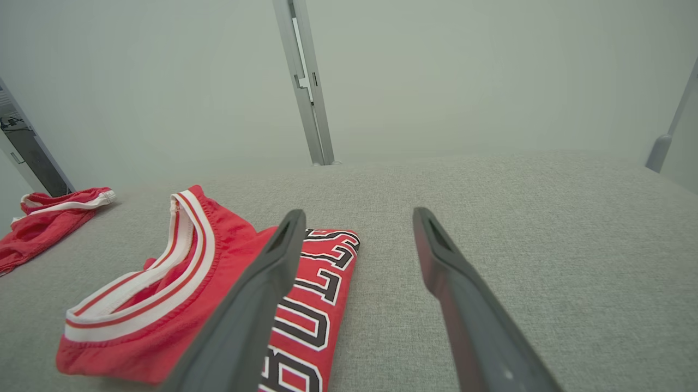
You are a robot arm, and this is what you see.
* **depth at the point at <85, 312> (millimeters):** 195
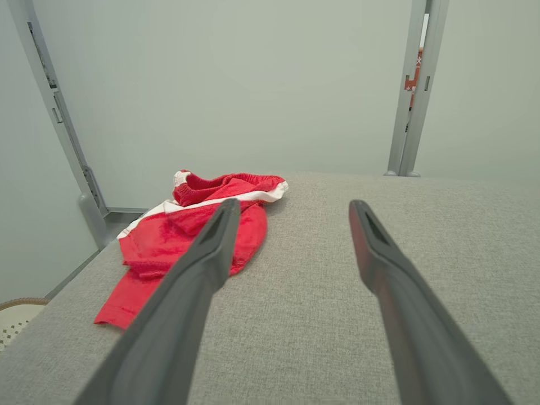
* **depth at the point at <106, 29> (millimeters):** 719
